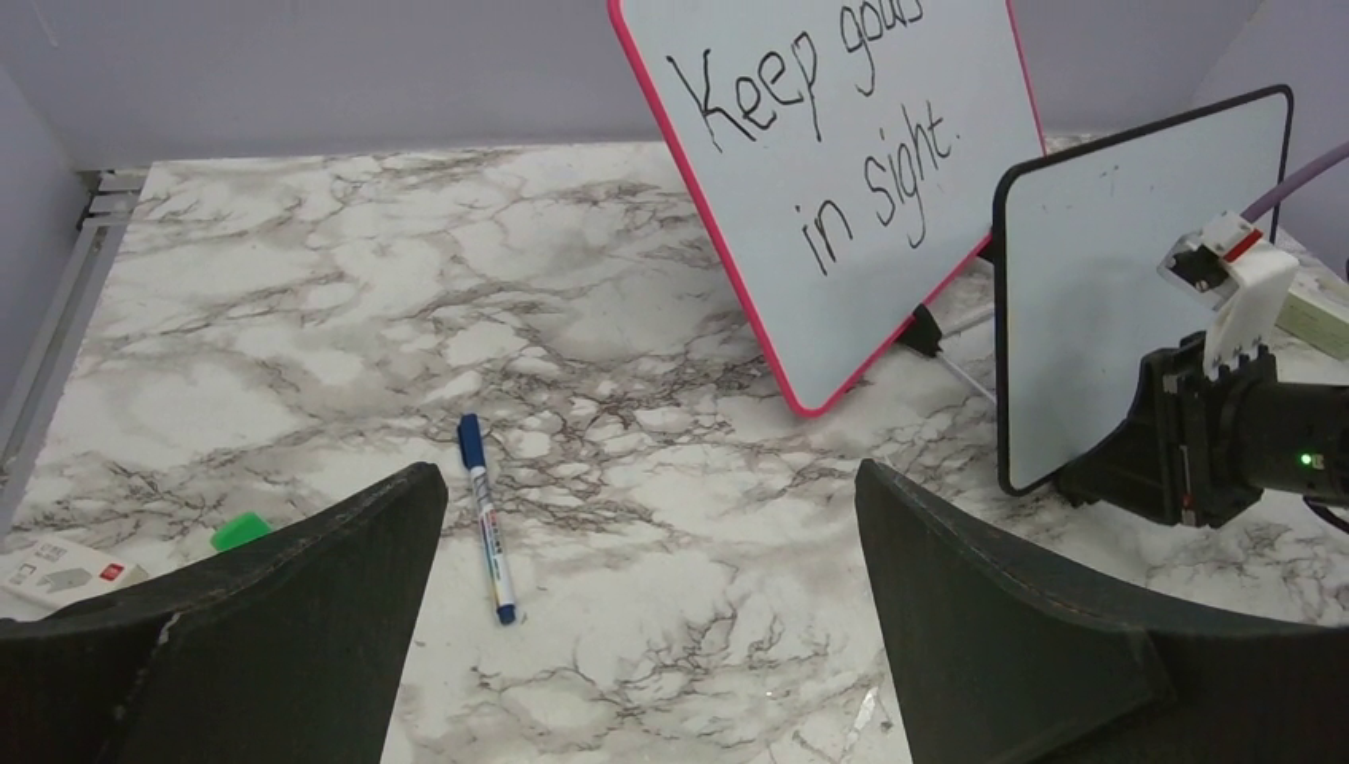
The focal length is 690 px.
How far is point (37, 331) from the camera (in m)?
0.491
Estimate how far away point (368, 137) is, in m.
0.633
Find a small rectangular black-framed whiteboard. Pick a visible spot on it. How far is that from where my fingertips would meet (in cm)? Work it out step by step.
Where the fingertips would meet: at (647, 477), depth ≈ 14.9 cm
Small rectangular black-framed whiteboard: at (1098, 206), depth ≈ 40.4 cm
Ahead = object depth - fingertip depth = 40.4 - 14.9 = 25.5 cm
Right of the fingertips ≈ 25.4 cm
Down from the fingertips ≈ -12.8 cm
Distance = sqrt(ahead^2 + right^2 + down^2) = sqrt(25.5^2 + 25.4^2 + (-12.8)^2) = 38.2 cm
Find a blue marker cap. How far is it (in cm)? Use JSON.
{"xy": [470, 436], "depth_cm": 44.3}
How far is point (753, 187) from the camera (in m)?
0.430
